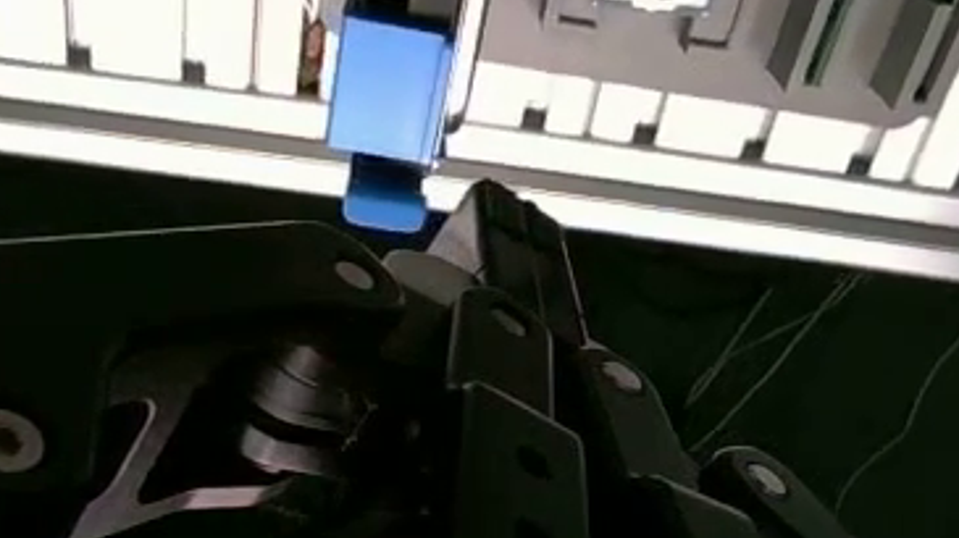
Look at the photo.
Q1. Planning a pinch grasp on the blue bracket at pixel (x=395, y=69): how wide is it?
A1. 0.021 m

Q2. Give me the longest visible dimension of the blue bracket at pixel (x=395, y=69).
A2. 0.039 m

